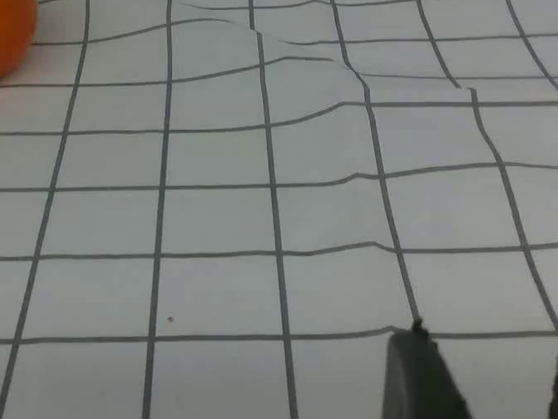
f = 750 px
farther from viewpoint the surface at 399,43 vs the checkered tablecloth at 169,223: the surface at 399,43
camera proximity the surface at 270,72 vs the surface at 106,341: the surface at 106,341
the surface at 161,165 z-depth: 12.9 inches
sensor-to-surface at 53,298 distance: 10.7 inches
